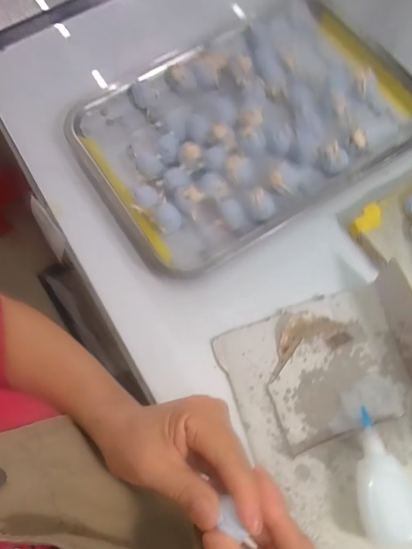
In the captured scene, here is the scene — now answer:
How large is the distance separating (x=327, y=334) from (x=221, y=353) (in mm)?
101

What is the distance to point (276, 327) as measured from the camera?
356 millimetres

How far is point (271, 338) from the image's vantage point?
35.2cm

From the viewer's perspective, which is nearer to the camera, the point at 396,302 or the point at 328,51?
the point at 396,302

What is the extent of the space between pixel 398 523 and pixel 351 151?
0.371m

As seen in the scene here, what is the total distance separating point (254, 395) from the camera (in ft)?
1.088

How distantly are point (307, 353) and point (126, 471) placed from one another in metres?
0.186

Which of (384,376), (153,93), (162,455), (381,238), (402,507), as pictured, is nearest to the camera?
(162,455)

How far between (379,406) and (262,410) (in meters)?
0.103

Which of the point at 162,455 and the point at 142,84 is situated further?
the point at 142,84

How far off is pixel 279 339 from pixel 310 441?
0.097 m

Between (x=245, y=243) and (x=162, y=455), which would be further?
(x=245, y=243)

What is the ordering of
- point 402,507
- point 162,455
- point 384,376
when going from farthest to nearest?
point 384,376
point 402,507
point 162,455

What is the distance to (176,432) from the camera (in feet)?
0.739

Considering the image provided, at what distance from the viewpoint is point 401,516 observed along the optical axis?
0.239 m

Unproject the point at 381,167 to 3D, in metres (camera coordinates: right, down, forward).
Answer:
(0.189, -0.107, 0.412)

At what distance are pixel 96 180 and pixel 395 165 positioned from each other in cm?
31.9

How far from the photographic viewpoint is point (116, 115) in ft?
1.696

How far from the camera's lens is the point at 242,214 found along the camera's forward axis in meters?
0.415

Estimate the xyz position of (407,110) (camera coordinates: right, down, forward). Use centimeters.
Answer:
(22.9, -17.5, 44.3)

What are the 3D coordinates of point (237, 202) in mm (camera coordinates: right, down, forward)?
(39, -66, 420)

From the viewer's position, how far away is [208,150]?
1.470ft

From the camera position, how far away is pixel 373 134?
17.64 inches
